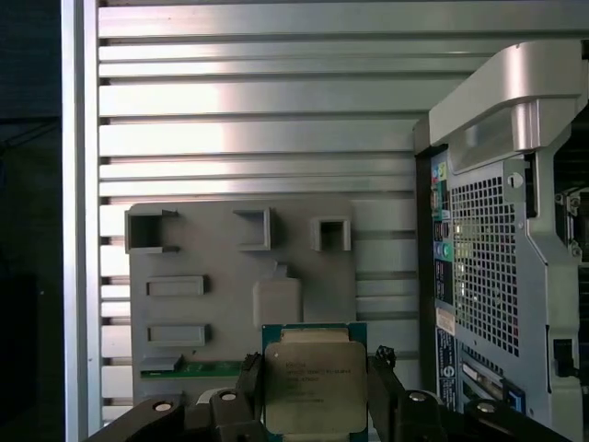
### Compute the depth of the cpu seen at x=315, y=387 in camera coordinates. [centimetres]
Its depth is about 15.1 cm.

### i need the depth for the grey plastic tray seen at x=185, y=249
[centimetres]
35.3 cm, roughly.

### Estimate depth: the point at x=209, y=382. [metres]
It's roughly 0.348 m from the lens.

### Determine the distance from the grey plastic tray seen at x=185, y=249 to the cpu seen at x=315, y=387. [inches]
They're about 9.3 in apart.

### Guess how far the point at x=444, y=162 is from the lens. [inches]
12.3 in or so.

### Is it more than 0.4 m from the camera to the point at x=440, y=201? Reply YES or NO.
NO

